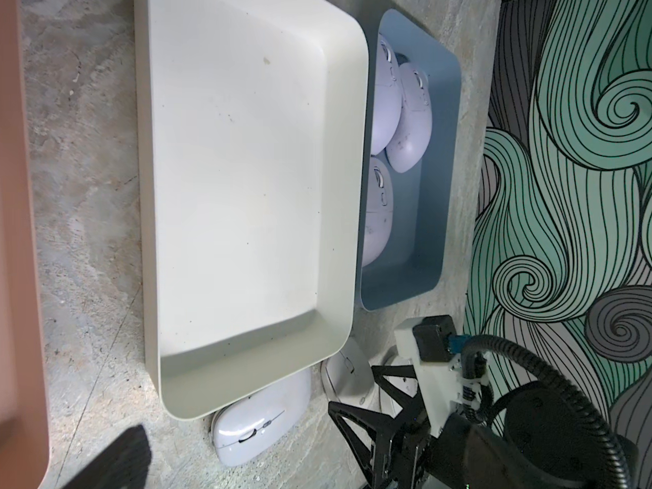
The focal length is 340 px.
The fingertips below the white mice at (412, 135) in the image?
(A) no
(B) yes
(B) yes
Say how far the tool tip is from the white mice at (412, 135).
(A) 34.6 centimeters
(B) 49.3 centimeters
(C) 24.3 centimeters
(A) 34.6 centimeters
